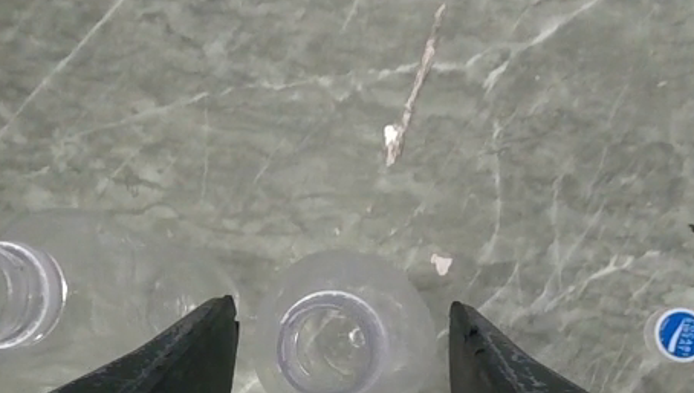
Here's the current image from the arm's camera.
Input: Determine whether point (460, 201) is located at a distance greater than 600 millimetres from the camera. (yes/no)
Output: no
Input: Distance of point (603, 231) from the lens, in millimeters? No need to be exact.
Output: 372 millimetres
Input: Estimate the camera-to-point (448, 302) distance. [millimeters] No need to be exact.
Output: 371 millimetres
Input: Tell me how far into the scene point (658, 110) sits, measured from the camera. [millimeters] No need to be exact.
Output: 383 millimetres
